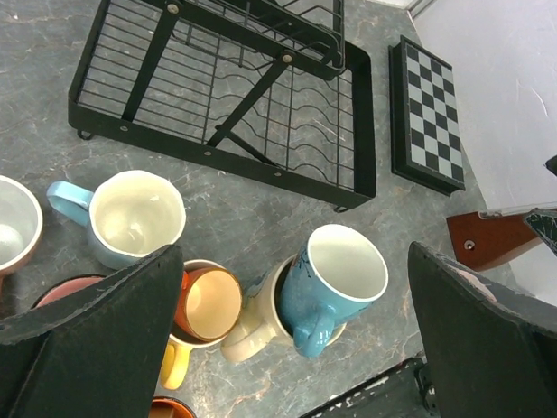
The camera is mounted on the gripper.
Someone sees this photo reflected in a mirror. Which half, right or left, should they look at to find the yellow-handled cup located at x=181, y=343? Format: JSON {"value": "right"}
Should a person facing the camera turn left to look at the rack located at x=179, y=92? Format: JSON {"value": "no"}
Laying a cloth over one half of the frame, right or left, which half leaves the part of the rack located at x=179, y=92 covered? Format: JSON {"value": "left"}
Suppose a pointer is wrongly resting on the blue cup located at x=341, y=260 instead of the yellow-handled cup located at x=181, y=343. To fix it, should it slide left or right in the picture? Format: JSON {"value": "left"}
